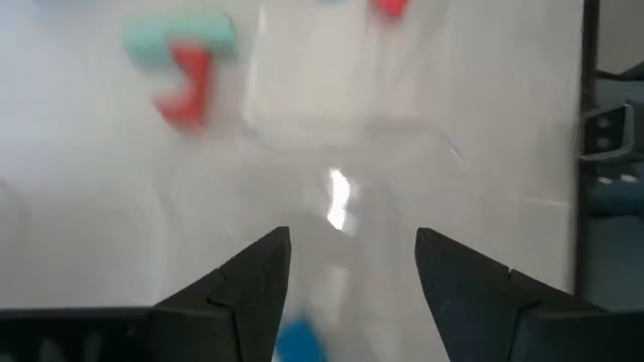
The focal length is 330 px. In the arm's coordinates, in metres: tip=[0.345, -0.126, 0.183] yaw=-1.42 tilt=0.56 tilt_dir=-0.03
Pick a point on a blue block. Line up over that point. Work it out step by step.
Blue block: pixel (298, 341)
Going straight down, the gripper lands at: (315, 246)
Error right in the picture ~ -0.014 m
Error up in the picture ~ -0.071 m
Picture right, in the arm's axes = (cos(yaw), sin(yaw)) = (cos(-1.42), sin(-1.42)) = (0.150, -0.989)
Picture up, in the arm's axes = (-sin(yaw), cos(yaw)) = (0.989, 0.150)
Move = error right * picture right + error up * picture up = -0.014 * (0.150, -0.989) + (-0.071) * (0.989, 0.150) = (-0.072, 0.003) m
New position = tip + move = (0.345, -0.126) + (-0.072, 0.003) = (0.273, -0.123) m
Length of the move = sqrt((-0.072)**2 + 0.003**2) = 0.072 m
Lined up already (within 0.02 m)? 0.072 >= 0.02, so no
